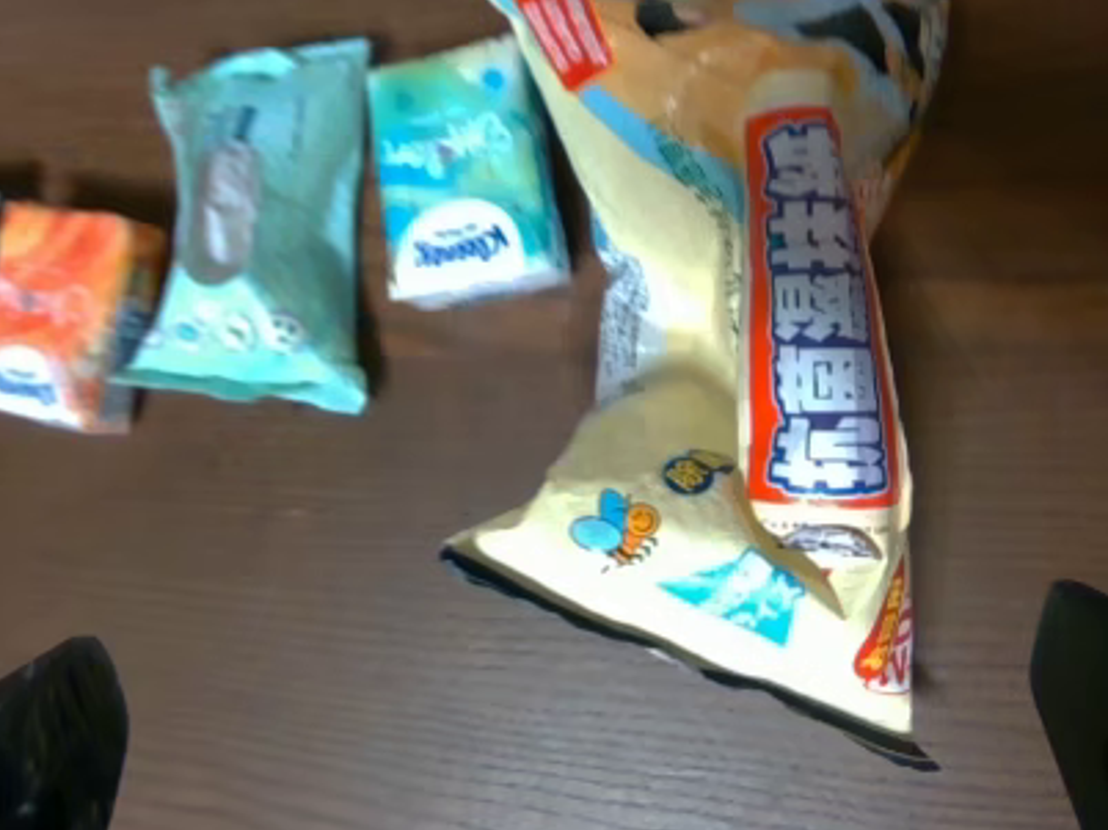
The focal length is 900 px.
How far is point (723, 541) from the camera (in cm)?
18.5
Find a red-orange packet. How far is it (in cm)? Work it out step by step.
Position in the image: (75, 257)
Endpoints: (46, 424), (87, 213)
Apparent size = √((87 - 46)² + (424 - 213)²) = 215 px
True size ≈ 7.2 cm
Depth = focal length × true size / apparent size = 900 × 7.2 / 215 = 30.1 cm
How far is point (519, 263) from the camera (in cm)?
25.5
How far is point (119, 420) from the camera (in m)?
0.311
